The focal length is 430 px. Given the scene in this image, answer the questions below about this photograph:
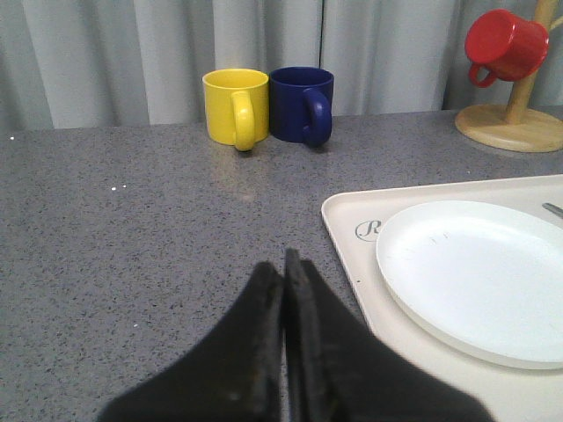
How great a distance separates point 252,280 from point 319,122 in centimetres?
44.6

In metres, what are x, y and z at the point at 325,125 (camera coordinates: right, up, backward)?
(0.053, 0.083, -0.538)

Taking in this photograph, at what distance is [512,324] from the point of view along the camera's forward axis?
0.32 m

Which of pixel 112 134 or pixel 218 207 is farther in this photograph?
pixel 112 134

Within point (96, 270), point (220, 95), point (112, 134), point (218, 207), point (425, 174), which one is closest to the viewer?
point (96, 270)

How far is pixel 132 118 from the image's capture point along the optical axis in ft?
2.18

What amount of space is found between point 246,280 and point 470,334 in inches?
6.84

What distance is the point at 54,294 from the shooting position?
13.72 inches

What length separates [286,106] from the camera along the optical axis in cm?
56.9

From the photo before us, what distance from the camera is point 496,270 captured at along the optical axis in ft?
1.21

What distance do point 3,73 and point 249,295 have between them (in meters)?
0.68

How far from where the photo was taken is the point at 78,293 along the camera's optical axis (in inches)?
13.76

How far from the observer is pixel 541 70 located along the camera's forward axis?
0.69 m

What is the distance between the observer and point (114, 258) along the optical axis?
0.39 meters

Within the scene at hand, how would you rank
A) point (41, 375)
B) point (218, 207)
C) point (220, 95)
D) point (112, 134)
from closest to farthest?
point (41, 375) < point (218, 207) < point (220, 95) < point (112, 134)

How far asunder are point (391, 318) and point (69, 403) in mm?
225

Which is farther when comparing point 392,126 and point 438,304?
point 392,126

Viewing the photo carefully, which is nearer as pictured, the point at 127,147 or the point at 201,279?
the point at 201,279

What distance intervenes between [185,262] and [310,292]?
30.0 centimetres

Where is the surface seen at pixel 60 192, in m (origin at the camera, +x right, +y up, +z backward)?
(-0.245, -0.002, -0.480)

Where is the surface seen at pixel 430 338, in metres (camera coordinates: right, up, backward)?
(0.106, -0.106, -0.312)

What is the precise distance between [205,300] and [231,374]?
11.32 inches

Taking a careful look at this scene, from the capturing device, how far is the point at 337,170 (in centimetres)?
52.6
